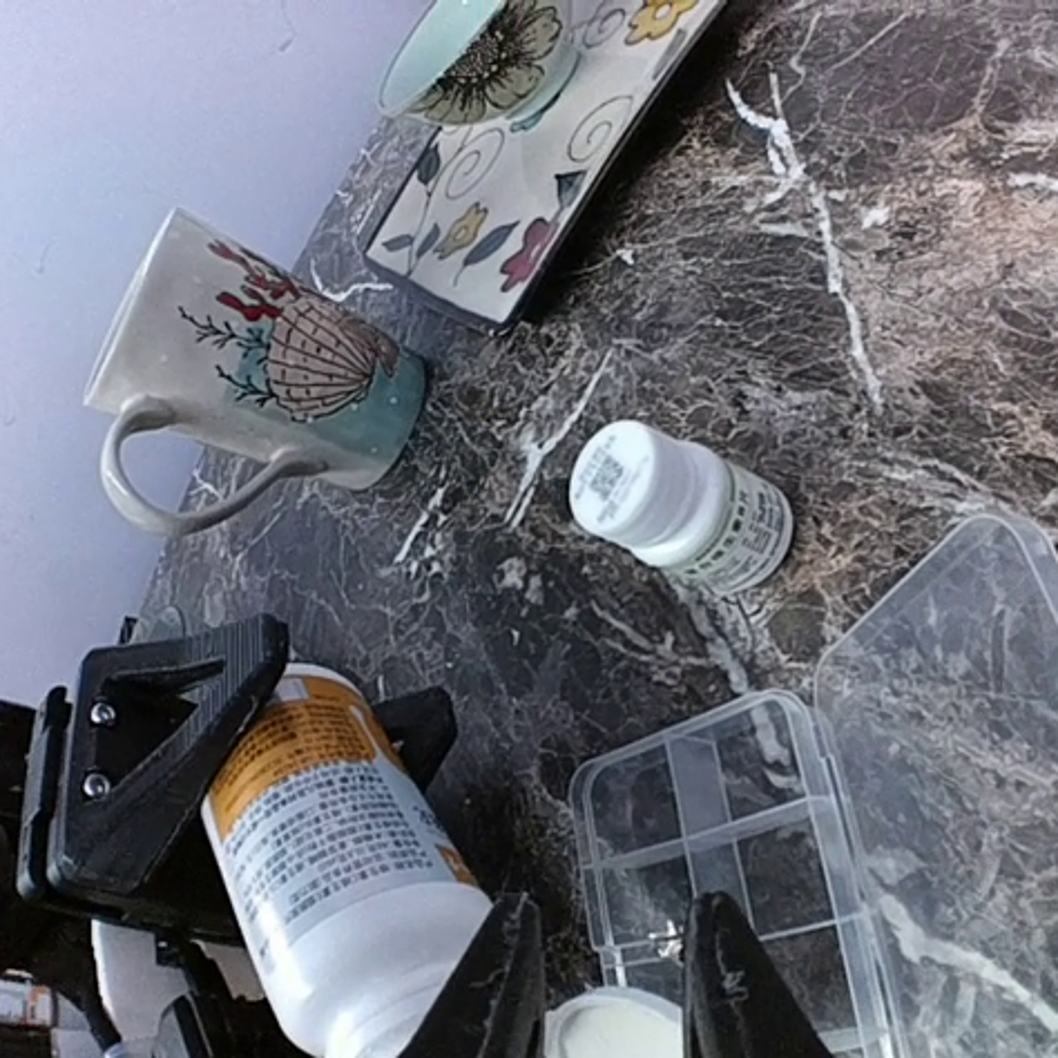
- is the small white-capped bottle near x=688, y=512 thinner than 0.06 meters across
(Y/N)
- Y
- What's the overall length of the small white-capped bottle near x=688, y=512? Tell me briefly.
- I'd guess 0.054 meters.
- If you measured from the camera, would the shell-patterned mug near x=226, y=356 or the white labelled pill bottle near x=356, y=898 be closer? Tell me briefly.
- The white labelled pill bottle is closer to the camera.
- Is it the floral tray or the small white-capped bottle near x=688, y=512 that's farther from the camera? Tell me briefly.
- The floral tray.
